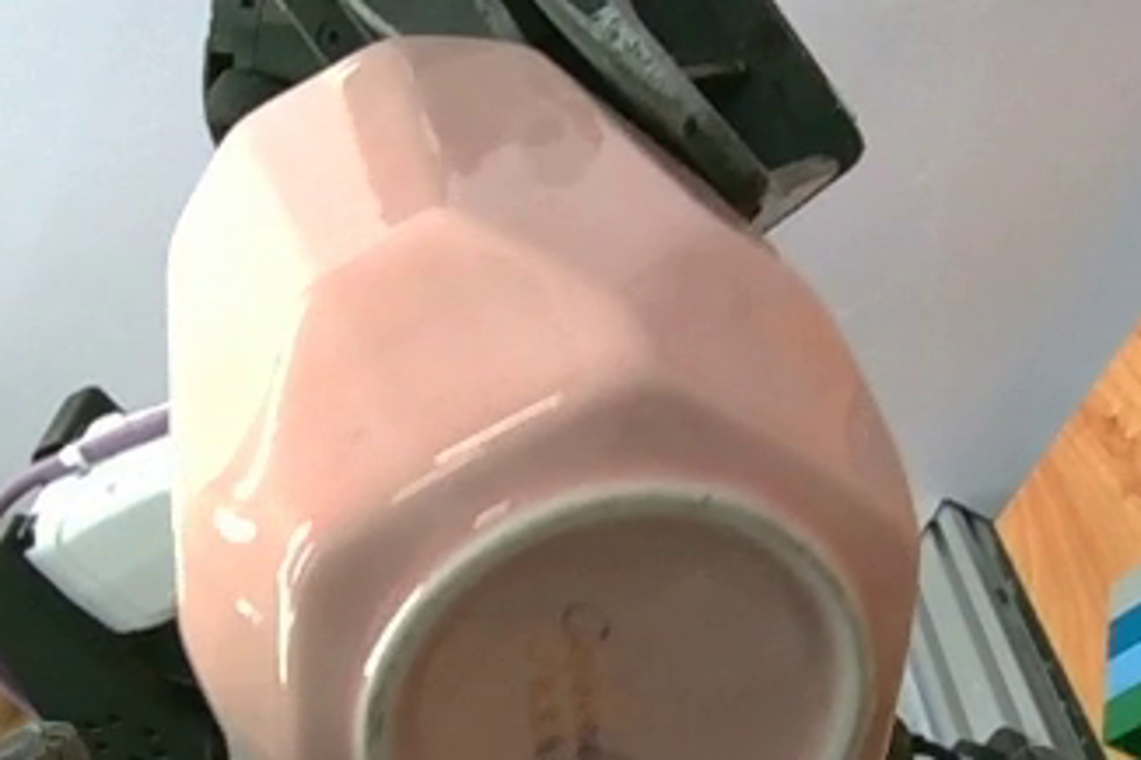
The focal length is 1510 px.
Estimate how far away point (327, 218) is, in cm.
15.4
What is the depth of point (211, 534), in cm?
14.0
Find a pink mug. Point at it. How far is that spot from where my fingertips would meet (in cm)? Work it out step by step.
Where the fingertips would meet: pixel (536, 758), depth ≈ 14.9 cm
Pink mug: pixel (544, 495), depth ≈ 12.0 cm
Ahead = object depth - fingertip depth = 12.0 - 14.9 = -2.9 cm
Right of the fingertips ≈ 0.2 cm
Down from the fingertips ≈ -2.4 cm
Distance = sqrt(ahead^2 + right^2 + down^2) = sqrt((-2.9)^2 + 0.2^2 + (-2.4)^2) = 3.8 cm
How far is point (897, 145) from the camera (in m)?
0.77
